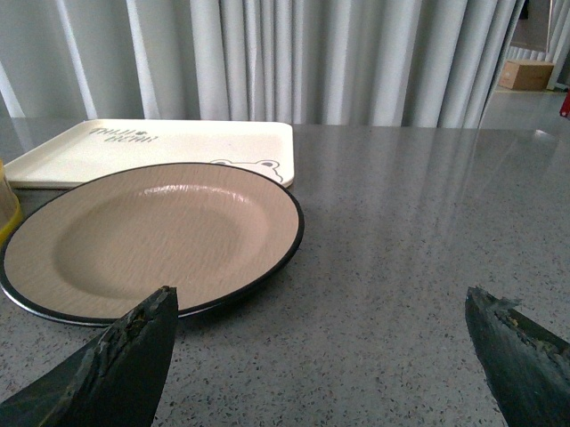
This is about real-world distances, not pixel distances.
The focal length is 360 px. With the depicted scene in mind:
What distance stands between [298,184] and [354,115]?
339 millimetres

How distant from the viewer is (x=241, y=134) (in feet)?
2.09

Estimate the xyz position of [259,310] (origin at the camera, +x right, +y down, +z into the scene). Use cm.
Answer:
(-1.9, 7.0, 26.7)

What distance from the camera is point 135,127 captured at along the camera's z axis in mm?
665

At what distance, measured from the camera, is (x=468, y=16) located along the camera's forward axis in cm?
60.6

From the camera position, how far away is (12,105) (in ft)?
2.30

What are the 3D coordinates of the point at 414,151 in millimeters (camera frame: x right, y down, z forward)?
(215, -110, 588)

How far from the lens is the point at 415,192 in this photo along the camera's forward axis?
452 millimetres

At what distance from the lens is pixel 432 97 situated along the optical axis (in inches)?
27.25

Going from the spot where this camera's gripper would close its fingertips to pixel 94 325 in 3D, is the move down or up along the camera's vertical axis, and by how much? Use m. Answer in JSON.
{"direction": "down", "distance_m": 0.036}

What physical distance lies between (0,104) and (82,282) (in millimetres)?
700

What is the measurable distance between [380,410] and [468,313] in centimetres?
13.0

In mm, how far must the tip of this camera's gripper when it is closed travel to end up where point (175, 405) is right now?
149

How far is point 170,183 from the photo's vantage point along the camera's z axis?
363 mm

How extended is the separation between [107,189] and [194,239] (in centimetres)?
10.1

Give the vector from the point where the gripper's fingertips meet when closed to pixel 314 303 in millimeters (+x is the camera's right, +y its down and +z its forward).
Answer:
(15, 44, 174)

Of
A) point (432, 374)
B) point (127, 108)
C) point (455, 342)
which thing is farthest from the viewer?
point (127, 108)

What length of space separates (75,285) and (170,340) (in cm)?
18.3

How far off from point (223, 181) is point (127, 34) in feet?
1.56

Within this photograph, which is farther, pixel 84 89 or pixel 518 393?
pixel 84 89

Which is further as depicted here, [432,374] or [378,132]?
[378,132]

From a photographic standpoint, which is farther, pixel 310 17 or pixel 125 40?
pixel 125 40

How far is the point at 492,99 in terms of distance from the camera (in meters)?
0.69

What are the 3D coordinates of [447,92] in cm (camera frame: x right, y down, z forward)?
(31.8, -24.5, 69.1)

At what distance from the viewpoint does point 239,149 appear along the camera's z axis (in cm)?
57.5

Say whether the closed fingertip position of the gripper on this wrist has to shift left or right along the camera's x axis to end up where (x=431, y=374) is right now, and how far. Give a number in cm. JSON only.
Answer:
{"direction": "right", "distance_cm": 8.4}

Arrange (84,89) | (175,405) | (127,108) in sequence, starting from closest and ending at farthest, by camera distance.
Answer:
1. (175,405)
2. (84,89)
3. (127,108)
